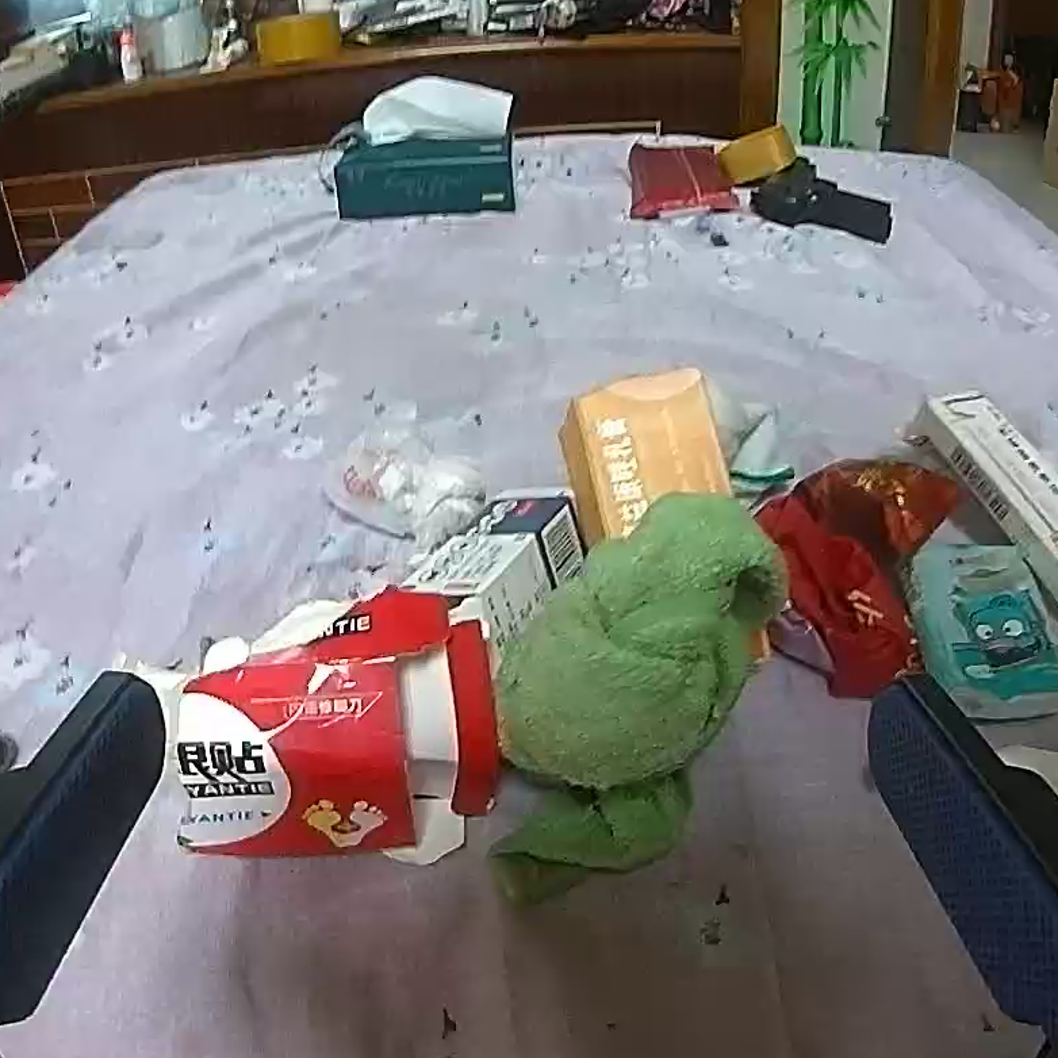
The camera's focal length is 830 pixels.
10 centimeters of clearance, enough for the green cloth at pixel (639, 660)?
Yes.
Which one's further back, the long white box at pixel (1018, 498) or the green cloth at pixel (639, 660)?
The long white box.
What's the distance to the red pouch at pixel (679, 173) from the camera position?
67.0 centimeters.
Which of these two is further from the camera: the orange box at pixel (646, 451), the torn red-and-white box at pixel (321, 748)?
The orange box.
